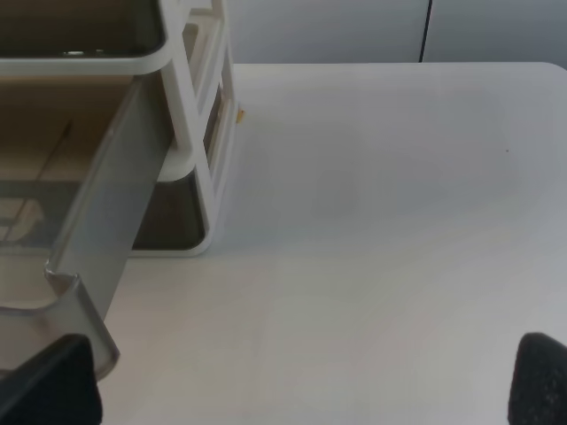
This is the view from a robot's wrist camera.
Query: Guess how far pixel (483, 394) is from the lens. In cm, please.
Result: 38.6
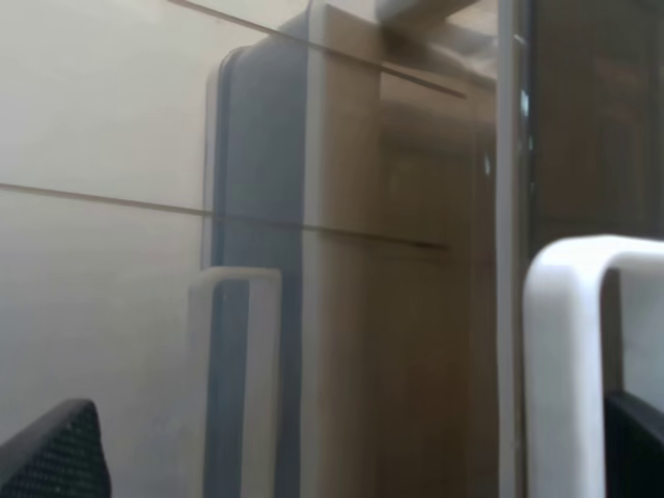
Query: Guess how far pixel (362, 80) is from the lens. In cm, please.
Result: 24.0
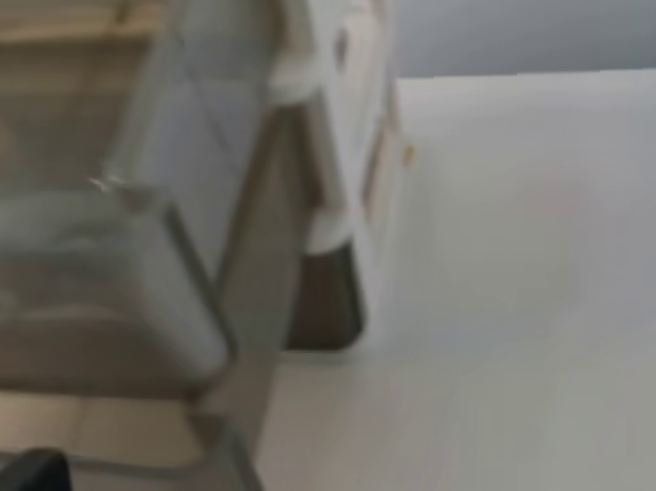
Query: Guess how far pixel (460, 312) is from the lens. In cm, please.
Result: 51.3
